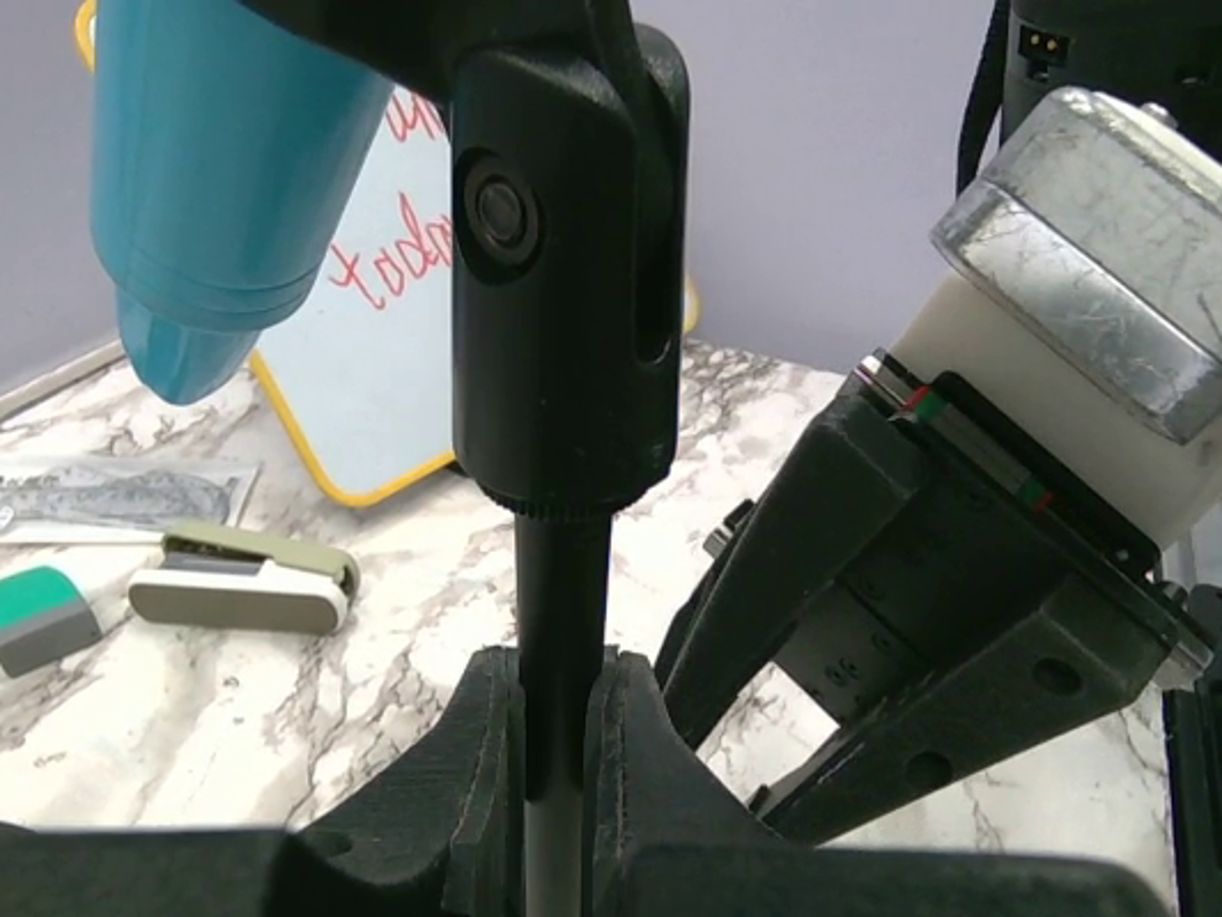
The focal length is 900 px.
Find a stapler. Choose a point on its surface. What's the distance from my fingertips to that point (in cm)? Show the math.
Where the fingertips would meet: pixel (568, 677), depth ≈ 14.9 cm
Stapler: pixel (221, 575), depth ≈ 43.7 cm
Ahead = object depth - fingertip depth = 43.7 - 14.9 = 28.8 cm
Right of the fingertips ≈ -18.2 cm
Down from the fingertips ≈ -1.3 cm
Total distance = sqrt(ahead^2 + right^2 + down^2) = sqrt(28.8^2 + (-18.2)^2 + (-1.3)^2) = 34.1 cm
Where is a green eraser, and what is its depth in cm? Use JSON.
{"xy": [33, 614], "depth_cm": 42.0}
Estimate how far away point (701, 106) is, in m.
0.647
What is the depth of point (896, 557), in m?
0.173
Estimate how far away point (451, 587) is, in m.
0.483
